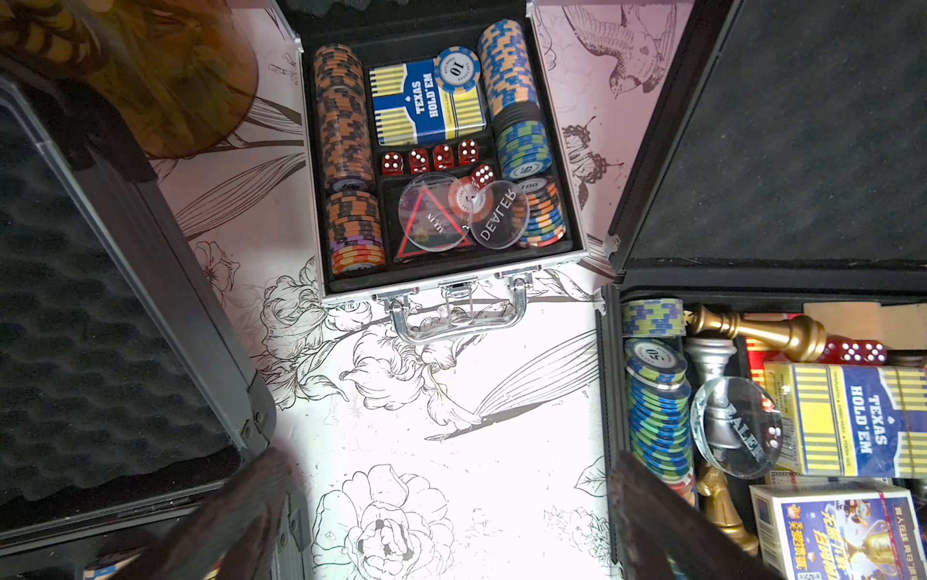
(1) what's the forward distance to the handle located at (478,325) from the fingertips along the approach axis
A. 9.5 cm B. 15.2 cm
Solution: B. 15.2 cm
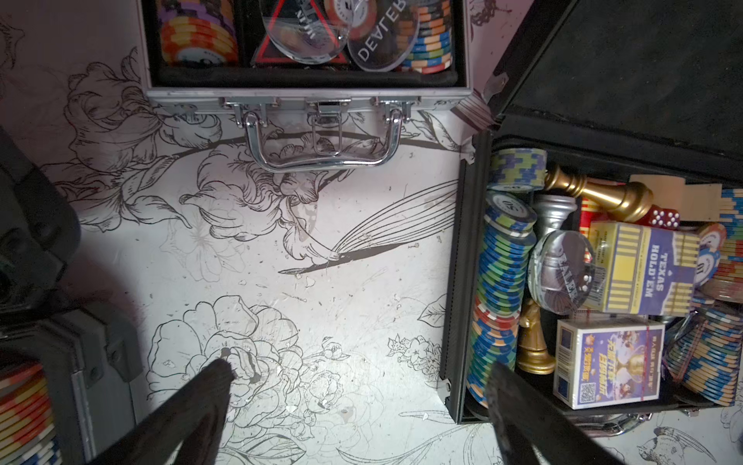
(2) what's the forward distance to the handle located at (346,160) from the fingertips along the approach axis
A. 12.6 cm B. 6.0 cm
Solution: A. 12.6 cm
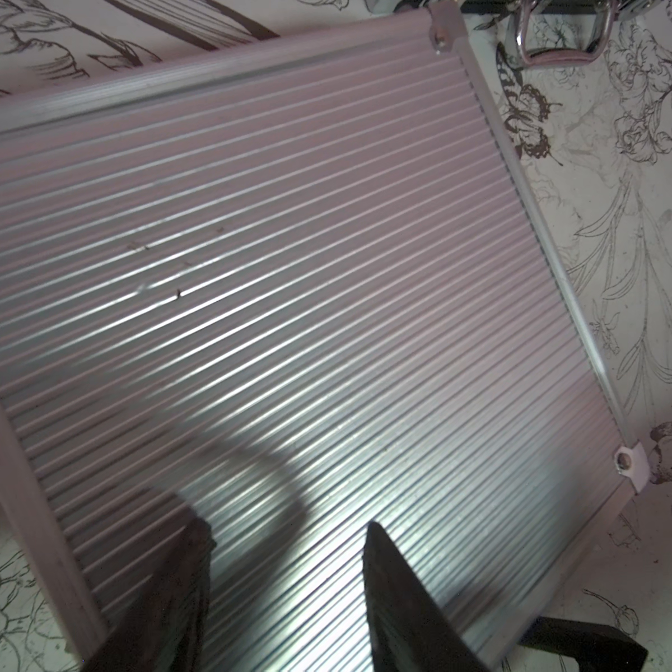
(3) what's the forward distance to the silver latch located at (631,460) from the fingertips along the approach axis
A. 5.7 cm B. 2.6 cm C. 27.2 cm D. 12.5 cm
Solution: A. 5.7 cm
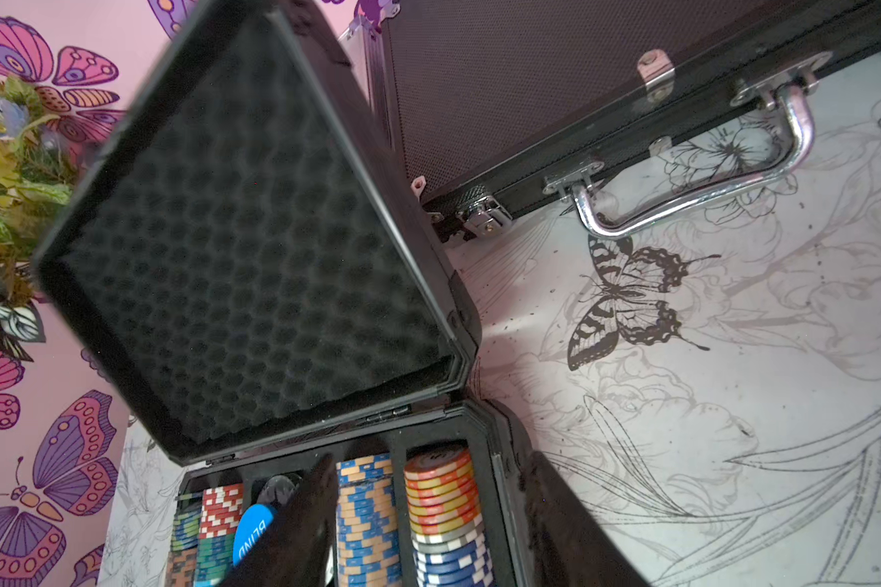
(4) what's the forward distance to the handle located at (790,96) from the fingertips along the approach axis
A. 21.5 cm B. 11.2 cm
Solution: B. 11.2 cm
